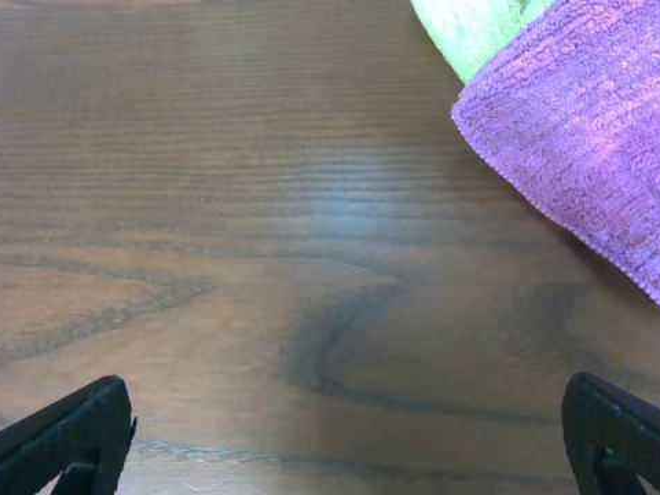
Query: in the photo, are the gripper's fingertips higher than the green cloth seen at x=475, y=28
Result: no
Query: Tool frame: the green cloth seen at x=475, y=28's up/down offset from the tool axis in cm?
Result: up 7.8
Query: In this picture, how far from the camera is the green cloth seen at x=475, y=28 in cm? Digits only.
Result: 21.0
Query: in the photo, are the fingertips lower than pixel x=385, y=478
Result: no
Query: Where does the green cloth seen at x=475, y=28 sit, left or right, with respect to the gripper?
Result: right
